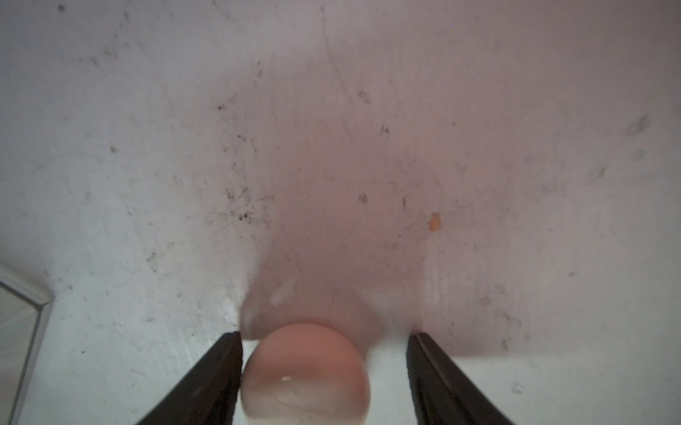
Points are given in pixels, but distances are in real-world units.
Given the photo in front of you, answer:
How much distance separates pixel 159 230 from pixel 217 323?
43mm

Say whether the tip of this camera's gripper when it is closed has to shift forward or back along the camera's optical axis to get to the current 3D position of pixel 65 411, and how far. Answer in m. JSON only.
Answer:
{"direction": "forward", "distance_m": 0.027}

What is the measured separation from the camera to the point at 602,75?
0.227 feet

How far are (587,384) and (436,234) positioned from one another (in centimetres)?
8.6

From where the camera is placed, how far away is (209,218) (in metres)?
0.090

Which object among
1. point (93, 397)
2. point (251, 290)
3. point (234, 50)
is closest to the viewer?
point (234, 50)

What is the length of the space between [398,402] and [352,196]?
0.089m

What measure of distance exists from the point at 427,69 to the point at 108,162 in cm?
11.4

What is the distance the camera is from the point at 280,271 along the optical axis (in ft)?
0.307

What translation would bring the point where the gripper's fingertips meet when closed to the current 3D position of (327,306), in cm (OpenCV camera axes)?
(-0.1, -1.5, 0.1)

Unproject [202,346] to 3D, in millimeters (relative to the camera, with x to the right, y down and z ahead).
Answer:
(-56, 55, 105)

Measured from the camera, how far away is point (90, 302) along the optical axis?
0.103 meters

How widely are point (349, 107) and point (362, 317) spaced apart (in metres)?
0.074

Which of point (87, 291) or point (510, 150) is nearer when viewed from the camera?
point (510, 150)

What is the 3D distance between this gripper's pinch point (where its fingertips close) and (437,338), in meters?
0.043

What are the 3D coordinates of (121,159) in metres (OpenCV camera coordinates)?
(-0.075, -0.018, 0.086)

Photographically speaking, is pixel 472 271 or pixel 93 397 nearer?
pixel 472 271

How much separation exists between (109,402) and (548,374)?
0.657ft

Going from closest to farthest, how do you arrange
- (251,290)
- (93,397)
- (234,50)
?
1. (234,50)
2. (251,290)
3. (93,397)

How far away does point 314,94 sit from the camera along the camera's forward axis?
0.077 metres

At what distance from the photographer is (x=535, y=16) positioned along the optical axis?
0.067 m

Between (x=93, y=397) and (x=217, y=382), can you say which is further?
(x=93, y=397)

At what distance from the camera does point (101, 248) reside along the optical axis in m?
0.096

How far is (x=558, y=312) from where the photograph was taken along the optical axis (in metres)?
0.089

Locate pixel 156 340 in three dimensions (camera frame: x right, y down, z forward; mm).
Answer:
(-77, 54, 106)

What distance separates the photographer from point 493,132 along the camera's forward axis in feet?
0.247

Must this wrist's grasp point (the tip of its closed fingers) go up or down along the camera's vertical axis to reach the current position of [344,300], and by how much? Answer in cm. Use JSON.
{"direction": "up", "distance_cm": 1.8}
